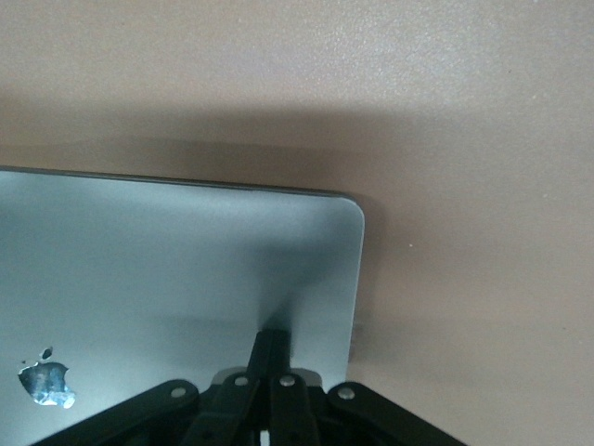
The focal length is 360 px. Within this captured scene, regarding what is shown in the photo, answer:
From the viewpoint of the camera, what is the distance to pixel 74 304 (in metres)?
0.167

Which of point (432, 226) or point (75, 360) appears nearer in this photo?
point (432, 226)

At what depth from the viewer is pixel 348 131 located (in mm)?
138

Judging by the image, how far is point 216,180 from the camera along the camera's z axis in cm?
15.0

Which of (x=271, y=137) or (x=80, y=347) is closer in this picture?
(x=271, y=137)

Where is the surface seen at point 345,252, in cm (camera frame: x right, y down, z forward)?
(1.9, 1.1, 14.4)

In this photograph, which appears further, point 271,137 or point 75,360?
point 75,360

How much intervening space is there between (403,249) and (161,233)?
102 millimetres

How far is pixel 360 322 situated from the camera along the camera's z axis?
16.5 cm

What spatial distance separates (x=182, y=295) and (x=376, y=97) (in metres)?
0.115

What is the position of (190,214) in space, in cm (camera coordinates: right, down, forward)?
(-4.4, -0.4, 14.6)

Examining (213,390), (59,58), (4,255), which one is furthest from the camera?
(4,255)

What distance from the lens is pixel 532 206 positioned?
0.462ft

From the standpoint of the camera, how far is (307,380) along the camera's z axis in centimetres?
16.0

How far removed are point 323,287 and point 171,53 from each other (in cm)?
11.0

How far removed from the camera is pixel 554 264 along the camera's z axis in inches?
5.81

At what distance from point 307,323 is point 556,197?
0.369 feet

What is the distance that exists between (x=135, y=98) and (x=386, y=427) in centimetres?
14.4

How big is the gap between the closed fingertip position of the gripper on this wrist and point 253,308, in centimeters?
2.5

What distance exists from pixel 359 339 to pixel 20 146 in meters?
0.172

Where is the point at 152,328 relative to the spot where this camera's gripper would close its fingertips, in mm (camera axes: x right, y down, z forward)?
(-58, -11, 3)

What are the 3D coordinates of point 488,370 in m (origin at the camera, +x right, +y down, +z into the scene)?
(0.089, 0.068, 0.167)

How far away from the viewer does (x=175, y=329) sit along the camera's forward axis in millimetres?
165

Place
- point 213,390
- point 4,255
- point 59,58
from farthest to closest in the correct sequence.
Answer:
point 4,255, point 59,58, point 213,390

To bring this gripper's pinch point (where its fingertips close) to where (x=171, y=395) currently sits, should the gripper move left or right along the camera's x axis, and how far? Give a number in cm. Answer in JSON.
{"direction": "left", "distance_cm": 2.7}

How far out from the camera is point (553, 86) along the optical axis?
127 mm

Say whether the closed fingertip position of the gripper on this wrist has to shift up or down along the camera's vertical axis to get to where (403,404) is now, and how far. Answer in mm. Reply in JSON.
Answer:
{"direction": "down", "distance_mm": 29}
